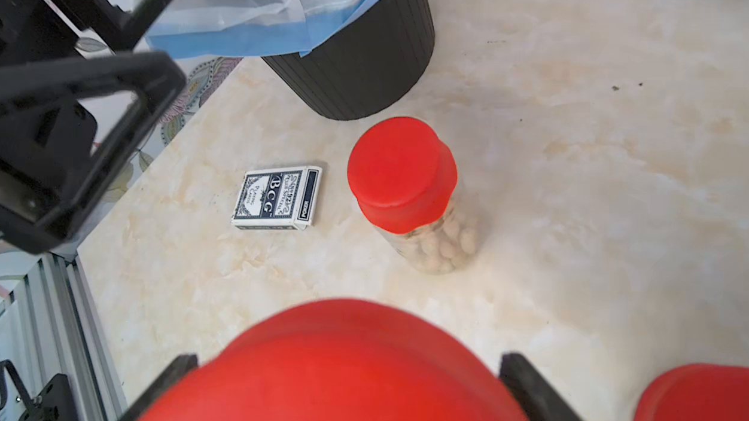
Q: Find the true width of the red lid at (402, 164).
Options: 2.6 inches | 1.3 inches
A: 2.6 inches
